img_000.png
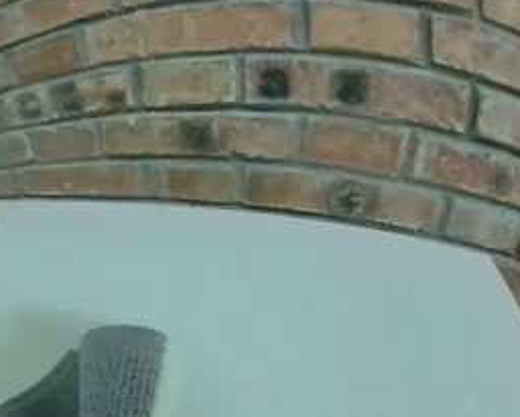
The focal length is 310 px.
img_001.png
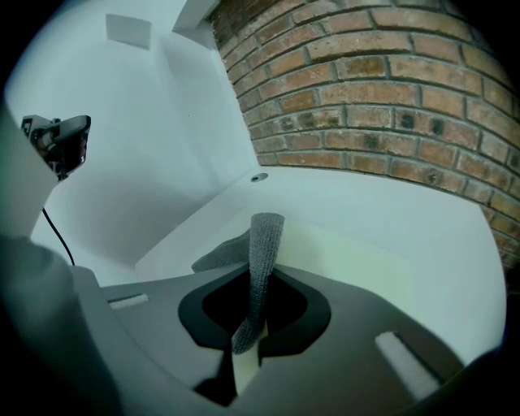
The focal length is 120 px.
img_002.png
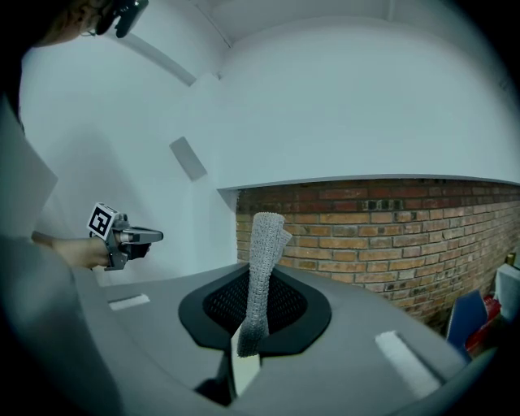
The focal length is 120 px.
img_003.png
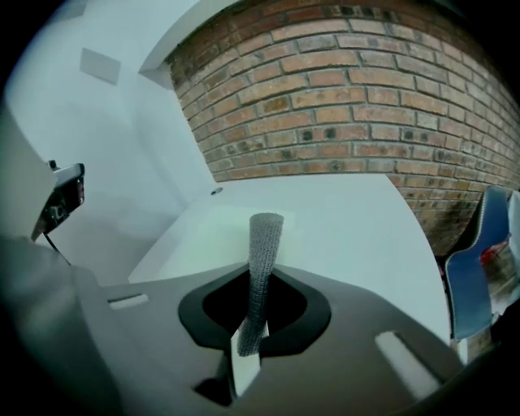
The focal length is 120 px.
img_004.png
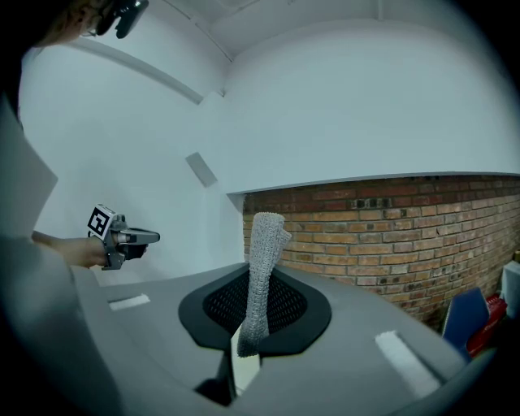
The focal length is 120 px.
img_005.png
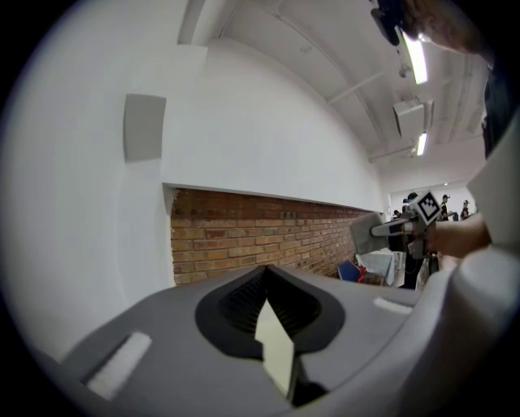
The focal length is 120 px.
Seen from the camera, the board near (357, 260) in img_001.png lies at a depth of 14 centimeters.
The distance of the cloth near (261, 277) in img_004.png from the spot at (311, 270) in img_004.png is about 68 centimeters.
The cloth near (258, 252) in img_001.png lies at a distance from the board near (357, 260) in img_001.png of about 16 centimeters.
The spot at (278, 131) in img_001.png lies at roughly 38 centimeters from the camera.
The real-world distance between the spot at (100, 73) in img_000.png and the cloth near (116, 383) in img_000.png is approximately 39 centimeters.
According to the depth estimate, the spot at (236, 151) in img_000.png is 39 centimeters from the camera.
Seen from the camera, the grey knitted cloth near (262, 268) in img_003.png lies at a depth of 8 centimeters.
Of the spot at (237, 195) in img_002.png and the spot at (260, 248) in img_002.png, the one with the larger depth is the spot at (237, 195) in img_002.png.
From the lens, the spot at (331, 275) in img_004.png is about 56 centimeters away.
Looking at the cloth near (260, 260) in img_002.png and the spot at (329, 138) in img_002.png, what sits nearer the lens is the cloth near (260, 260) in img_002.png.
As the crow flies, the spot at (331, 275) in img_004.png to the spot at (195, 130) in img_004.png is 121 centimeters.
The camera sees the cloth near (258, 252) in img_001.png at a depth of 9 centimeters.
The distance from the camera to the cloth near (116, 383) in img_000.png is 7 centimeters.
